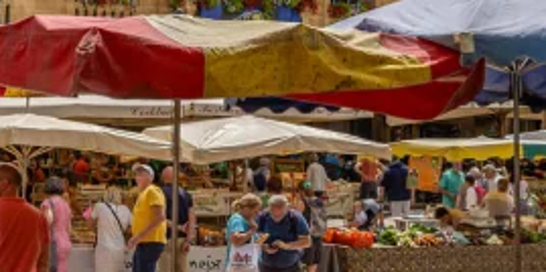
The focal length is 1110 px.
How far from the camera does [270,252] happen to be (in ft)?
35.3

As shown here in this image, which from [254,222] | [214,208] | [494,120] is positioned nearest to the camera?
[254,222]

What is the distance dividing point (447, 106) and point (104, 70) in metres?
3.02

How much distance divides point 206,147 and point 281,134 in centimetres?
123

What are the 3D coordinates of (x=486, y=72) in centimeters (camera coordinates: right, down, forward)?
(162, -48, 847)

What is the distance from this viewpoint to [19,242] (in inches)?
281

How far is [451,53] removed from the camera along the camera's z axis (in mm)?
6938

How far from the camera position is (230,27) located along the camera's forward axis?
6.27 metres

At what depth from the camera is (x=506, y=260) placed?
51.8 feet

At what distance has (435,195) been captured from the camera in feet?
95.9

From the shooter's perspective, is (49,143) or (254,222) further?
(49,143)

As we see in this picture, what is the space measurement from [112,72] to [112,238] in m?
7.49

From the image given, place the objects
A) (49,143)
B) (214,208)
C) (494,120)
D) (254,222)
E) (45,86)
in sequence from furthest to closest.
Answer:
(494,120) > (214,208) > (49,143) > (254,222) > (45,86)

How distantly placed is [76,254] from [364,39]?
25.3 feet

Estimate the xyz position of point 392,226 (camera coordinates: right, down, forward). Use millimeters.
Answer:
(1859, 1403, 17304)

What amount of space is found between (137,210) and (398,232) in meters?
4.86

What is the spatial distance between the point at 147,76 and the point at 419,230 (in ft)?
35.8

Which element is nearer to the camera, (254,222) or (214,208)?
(254,222)

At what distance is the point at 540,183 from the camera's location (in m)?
26.1

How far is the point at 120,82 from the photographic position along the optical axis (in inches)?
224

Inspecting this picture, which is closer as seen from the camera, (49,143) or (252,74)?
(252,74)

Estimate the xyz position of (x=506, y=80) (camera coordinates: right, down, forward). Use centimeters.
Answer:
(179, -43, 858)

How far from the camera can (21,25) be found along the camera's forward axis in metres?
6.24
